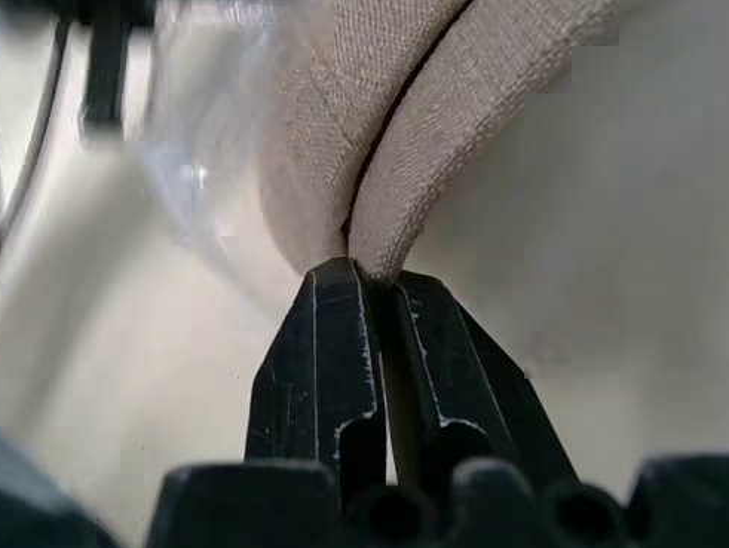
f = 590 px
**Given 11 centimetres, is the cap located at (453, 69) nearer the camera than that?
(1) Yes
(2) No**
(1)

**Given 20 centimetres, is the spot at pixel (434, 198) nearer the camera than that?
(1) No
(2) Yes**
(2)

**Given 12 centimetres, is the spot at pixel (192, 285) nearer the camera than that?
(1) No
(2) Yes**
(1)

**Given 10 centimetres, is the spot at pixel (554, 42) nearer the camera than that?
(1) No
(2) Yes**
(2)

**Given 40 centimetres, is the spot at pixel (174, 386) nearer the camera than that?
(1) Yes
(2) No**
(1)

